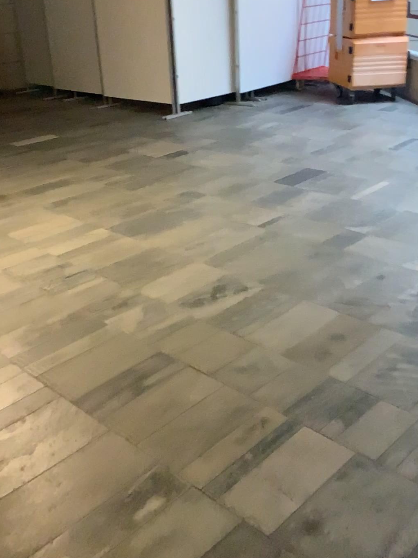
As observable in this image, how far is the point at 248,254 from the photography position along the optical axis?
361 cm

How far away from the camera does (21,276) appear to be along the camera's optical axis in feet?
11.5

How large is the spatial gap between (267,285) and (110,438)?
1294mm

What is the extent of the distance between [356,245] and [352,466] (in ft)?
5.86

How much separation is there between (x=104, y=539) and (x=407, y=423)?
3.51ft

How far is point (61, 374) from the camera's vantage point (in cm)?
264

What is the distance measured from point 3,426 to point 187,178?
2952 millimetres

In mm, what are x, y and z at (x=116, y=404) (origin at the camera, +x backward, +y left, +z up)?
(-2440, 341, -463)

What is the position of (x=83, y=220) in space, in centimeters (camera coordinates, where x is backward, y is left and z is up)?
(-423, 82, 38)

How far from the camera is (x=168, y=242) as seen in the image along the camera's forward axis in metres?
3.84

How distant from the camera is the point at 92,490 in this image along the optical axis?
6.71ft

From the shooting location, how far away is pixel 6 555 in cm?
184

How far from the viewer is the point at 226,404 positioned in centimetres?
241

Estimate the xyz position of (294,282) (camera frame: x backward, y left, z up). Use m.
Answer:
(-3.29, -0.43, -0.02)

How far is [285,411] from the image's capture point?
2.36 meters

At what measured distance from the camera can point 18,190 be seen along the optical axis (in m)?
4.85

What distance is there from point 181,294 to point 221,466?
1.24 m
